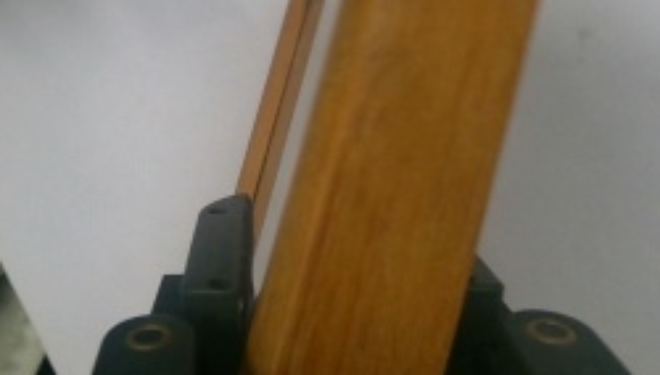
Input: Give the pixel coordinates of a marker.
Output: no marker in this image
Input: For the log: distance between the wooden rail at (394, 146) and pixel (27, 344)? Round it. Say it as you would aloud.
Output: twenty-four centimetres
